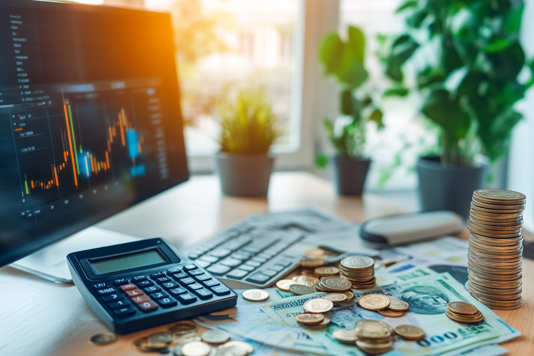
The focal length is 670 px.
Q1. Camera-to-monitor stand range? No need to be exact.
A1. 27 in

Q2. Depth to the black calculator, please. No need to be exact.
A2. 23 in

